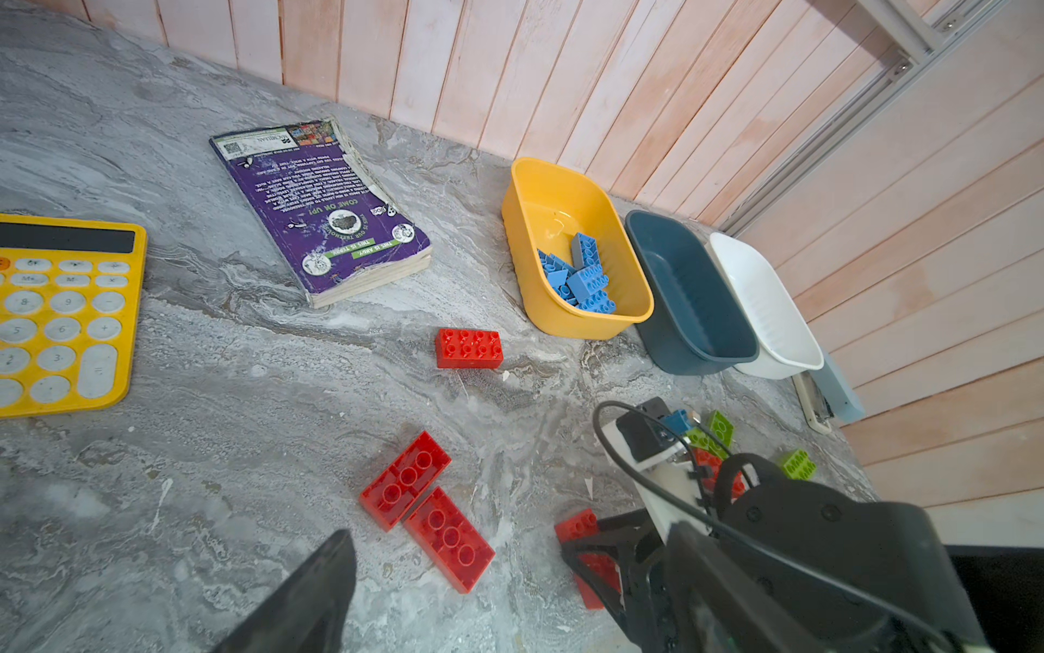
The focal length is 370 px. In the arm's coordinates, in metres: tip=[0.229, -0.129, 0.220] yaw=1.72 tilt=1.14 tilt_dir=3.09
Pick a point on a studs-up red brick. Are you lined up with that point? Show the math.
Studs-up red brick: at (465, 347)
Going straight down, the gripper lands at: (386, 596)
Gap right in the image ≈ 0.035 m
Gap up in the image ≈ 0.188 m
Image right, in the arm's axes = (cos(yaw), sin(yaw)) = (cos(1.72), sin(1.72)) = (-0.149, 0.989)
Image up, in the arm's axes = (-sin(yaw), cos(yaw)) = (-0.989, -0.149)
Move = gap right × image right + gap up × image up = 0.035 × (-0.149, 0.989) + 0.188 × (-0.989, -0.149) = (-0.191, 0.007) m
Goal = tip + move = (0.229, -0.129) + (-0.191, 0.007) = (0.038, -0.122) m
Length of the move = √((-0.191)² + 0.007²) = 0.191 m
Lined up (within 0.02 m)? 0.191 ≥ 0.02, so no
